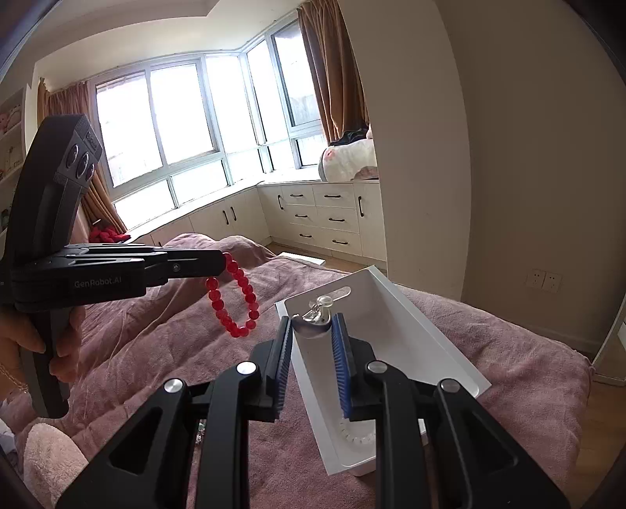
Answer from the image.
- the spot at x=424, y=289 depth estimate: 3.3 ft
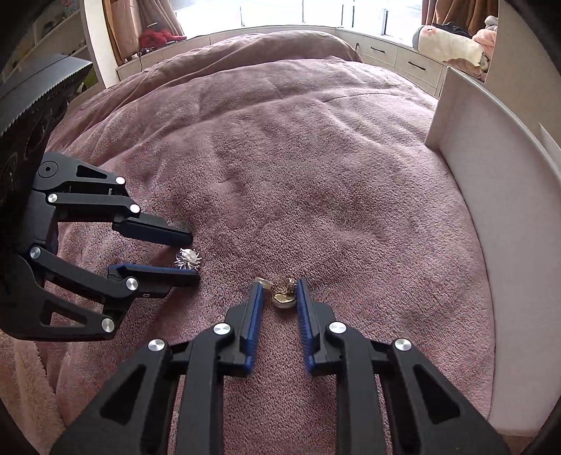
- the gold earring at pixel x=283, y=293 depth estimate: 0.4 ft
